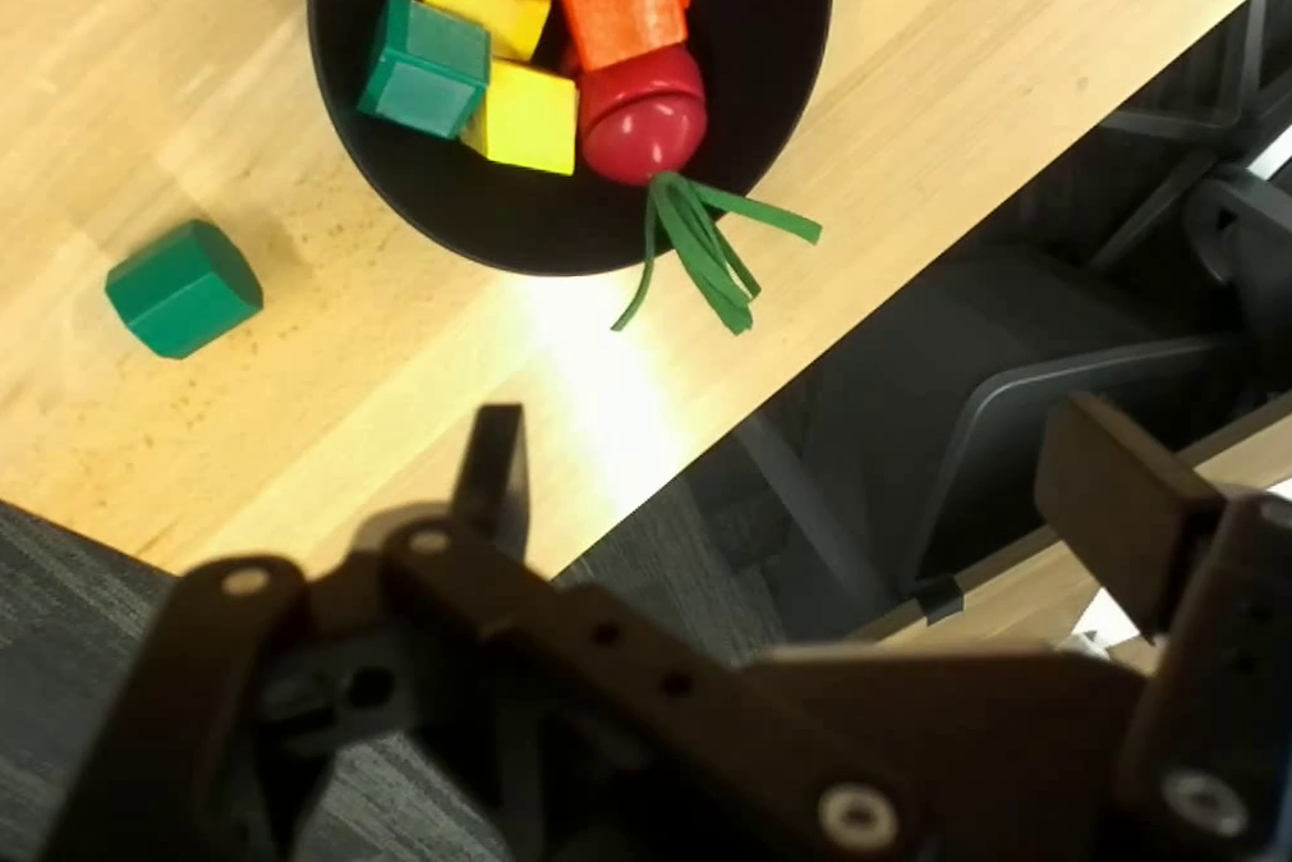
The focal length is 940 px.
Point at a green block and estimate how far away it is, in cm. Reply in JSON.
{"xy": [183, 288], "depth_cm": 33.5}
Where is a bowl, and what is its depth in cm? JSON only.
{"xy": [520, 227], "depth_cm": 34.6}
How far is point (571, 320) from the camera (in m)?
0.436
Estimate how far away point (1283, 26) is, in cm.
148.6
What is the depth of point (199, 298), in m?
0.339
